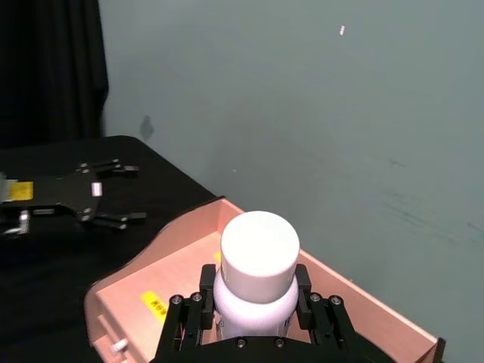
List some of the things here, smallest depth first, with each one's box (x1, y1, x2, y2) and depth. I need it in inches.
pink wooden box: [85, 199, 444, 363]; 10.8 in
black curtain: [0, 0, 108, 147]; 33.1 in

